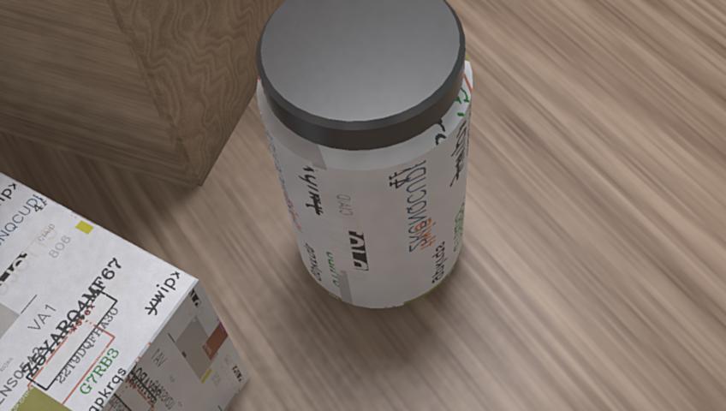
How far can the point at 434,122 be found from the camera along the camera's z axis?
0.883ft

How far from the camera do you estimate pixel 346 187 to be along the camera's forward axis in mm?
281

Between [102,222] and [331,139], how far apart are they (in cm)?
18.4

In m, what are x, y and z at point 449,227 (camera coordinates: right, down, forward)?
(0.034, 0.009, 0.331)

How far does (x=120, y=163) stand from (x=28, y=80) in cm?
6.0

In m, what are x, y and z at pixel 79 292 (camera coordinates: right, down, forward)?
(-0.095, 0.029, 0.278)

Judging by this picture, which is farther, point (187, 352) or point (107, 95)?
point (107, 95)

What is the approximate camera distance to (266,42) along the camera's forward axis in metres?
0.277

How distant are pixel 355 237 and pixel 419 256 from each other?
0.034m

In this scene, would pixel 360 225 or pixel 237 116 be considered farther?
pixel 237 116

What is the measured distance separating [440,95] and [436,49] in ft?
0.059

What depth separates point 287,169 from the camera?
293mm

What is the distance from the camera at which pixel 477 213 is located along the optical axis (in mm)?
392

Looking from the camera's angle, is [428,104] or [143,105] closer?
[428,104]

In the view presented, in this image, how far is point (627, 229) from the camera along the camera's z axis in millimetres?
382

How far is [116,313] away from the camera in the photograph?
10.74 inches

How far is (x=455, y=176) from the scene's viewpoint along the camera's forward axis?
305 millimetres
